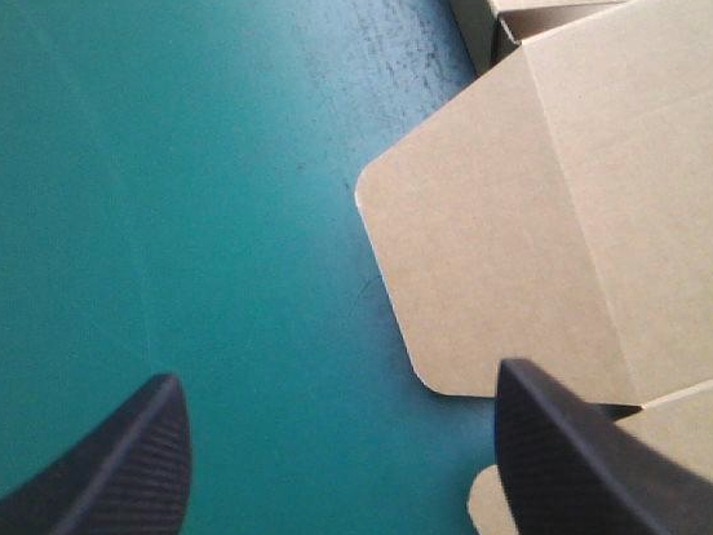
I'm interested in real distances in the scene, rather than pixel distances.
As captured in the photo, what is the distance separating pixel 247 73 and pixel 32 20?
18.5cm

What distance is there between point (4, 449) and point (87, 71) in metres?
0.265

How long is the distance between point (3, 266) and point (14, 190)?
56mm

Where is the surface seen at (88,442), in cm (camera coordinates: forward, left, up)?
(9.2, 3.9, -2.5)

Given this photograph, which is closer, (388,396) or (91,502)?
(91,502)

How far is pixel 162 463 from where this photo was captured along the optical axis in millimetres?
103

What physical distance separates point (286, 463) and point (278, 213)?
0.497 ft

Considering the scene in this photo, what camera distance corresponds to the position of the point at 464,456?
0.356 metres

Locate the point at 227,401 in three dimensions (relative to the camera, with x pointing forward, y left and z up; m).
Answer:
(0.388, 0.078, -0.081)

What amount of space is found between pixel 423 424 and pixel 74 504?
30.1cm

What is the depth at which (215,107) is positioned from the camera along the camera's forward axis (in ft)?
1.412

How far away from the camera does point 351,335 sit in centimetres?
38.1

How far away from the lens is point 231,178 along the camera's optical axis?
0.418 m

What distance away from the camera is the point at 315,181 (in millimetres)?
405

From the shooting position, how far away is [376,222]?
384 millimetres

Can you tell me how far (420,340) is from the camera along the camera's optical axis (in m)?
0.366

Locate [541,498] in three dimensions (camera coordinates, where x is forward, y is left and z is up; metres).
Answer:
(0.101, -0.028, -0.035)

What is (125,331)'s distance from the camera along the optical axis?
0.412 m

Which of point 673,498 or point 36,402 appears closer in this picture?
point 673,498

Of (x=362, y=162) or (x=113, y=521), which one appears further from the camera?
(x=362, y=162)

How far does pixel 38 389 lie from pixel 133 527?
371 millimetres
